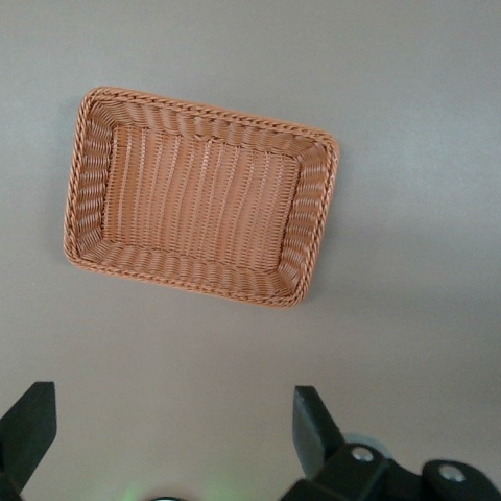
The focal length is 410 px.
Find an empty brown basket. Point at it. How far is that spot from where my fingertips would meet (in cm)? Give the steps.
Where the fingertips would meet: at (175, 407), depth ≈ 16.4 cm
Empty brown basket: at (88, 198), depth ≈ 57.0 cm
Forward = object depth − fingertip depth = 57.0 − 16.4 = 40.6 cm
Right of the fingertips ≈ -14.8 cm
Down from the fingertips ≈ -14.1 cm
Distance = √(forward² + right² + down²) = √(40.6² + (-14.8)² + (-14.1)²) = 45.5 cm
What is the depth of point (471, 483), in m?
0.093
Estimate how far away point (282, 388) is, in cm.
65.5
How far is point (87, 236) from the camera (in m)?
0.585
